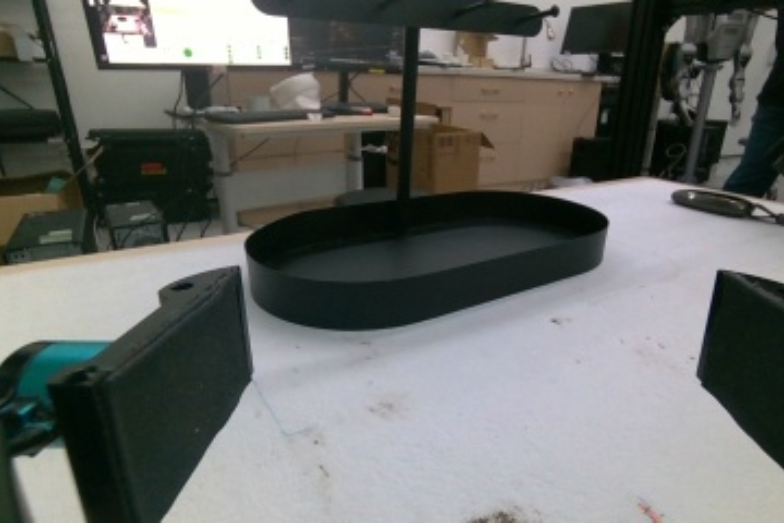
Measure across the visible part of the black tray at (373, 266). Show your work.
Actual span ≈ 25.5 cm
Opposite edges: (252, 280), (604, 238)
Span in pixels = √((604 - 252)² + (280 - 238)²) = 354 px
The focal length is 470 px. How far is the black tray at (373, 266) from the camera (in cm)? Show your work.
Distance = focal length × actual span / span in pixels = 470 × 25.5 / 354 = 33.9 cm
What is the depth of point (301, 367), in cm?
23.9
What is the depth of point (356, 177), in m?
2.149
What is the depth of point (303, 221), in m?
0.380
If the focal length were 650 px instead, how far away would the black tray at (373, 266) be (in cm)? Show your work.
Distance = focal length × actual span / span in pixels = 650 × 25.5 / 354 = 46.8 cm
